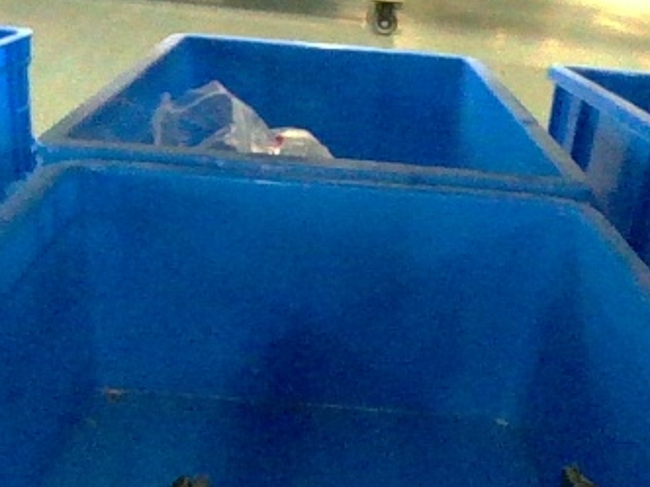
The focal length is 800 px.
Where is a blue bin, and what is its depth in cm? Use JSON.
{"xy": [476, 130], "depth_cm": 78.7}
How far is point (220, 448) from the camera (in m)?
0.48
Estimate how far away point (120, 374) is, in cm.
52.1
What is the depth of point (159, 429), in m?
0.49
